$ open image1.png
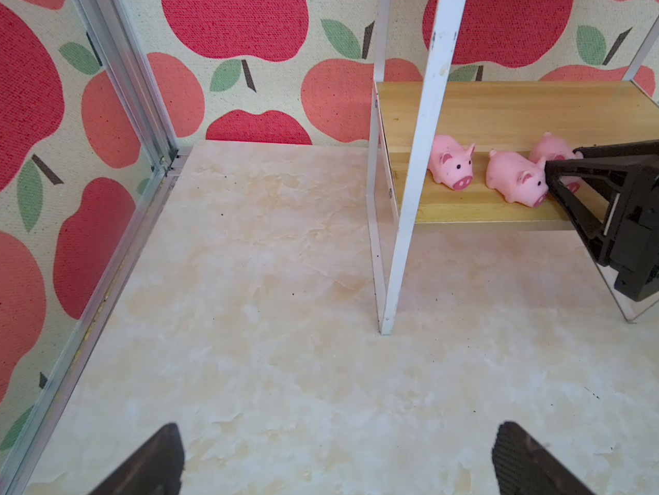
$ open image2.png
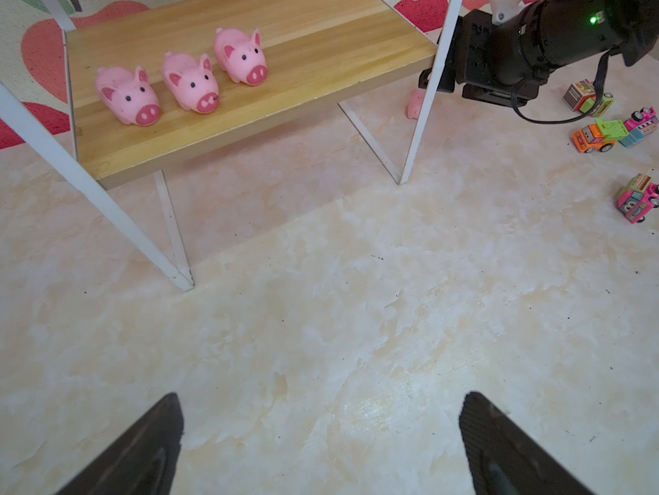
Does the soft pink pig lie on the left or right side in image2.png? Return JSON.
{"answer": "left"}
